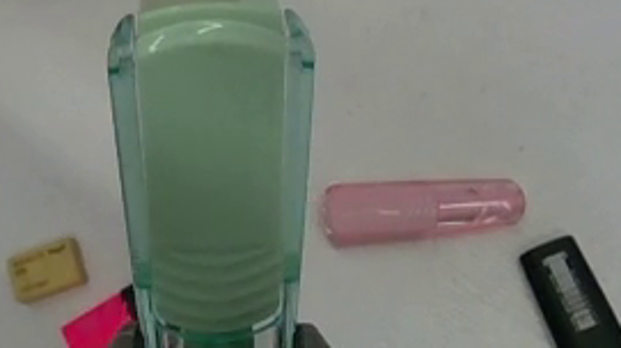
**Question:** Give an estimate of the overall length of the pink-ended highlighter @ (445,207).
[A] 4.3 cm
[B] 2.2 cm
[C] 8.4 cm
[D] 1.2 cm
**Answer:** [C] 8.4 cm

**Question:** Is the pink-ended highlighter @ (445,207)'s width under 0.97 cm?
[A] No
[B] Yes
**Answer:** [A] No

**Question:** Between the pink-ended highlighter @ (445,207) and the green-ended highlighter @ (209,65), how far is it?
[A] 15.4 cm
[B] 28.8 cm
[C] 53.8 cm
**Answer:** [B] 28.8 cm

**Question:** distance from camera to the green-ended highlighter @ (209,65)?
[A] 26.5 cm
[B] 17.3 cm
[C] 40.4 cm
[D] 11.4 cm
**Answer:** [D] 11.4 cm

